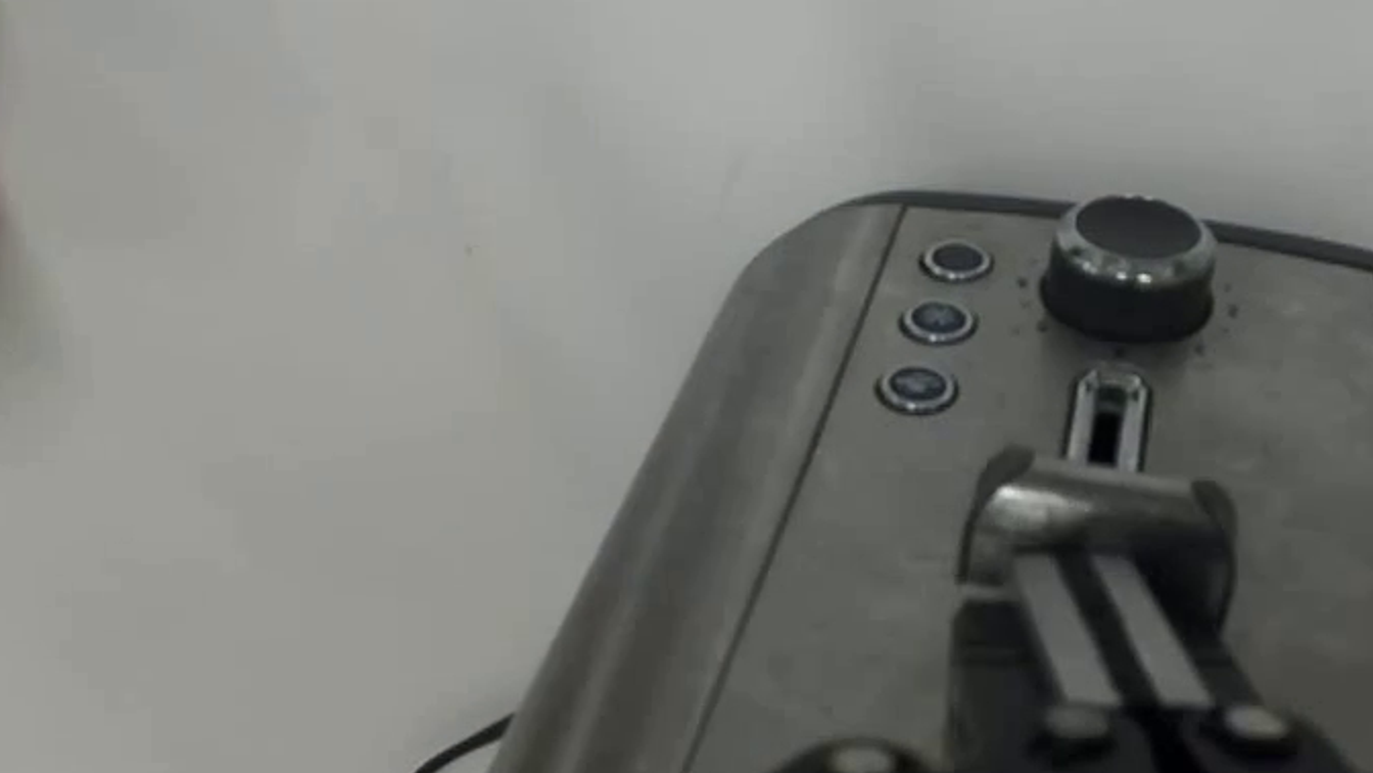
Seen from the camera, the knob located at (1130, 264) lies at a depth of 0.231 metres.
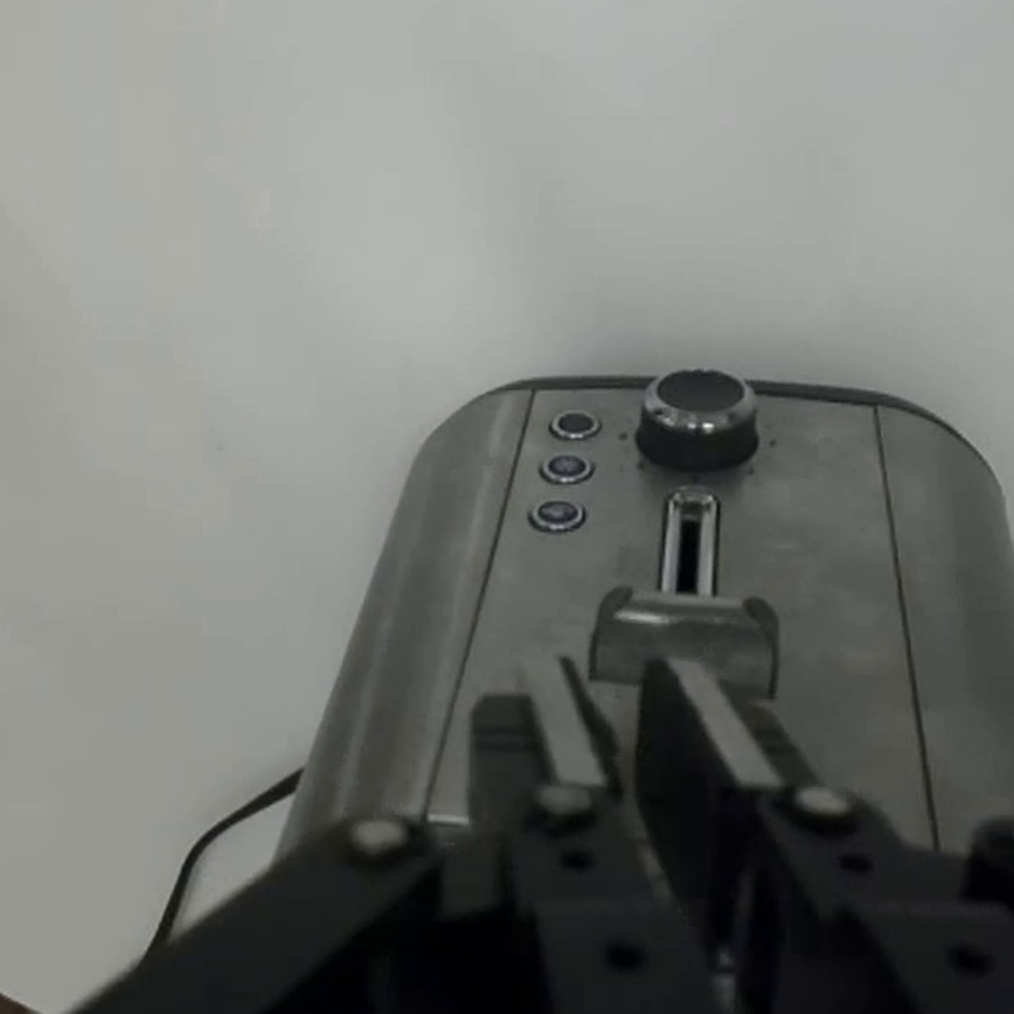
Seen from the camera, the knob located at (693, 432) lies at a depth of 0.286 metres.
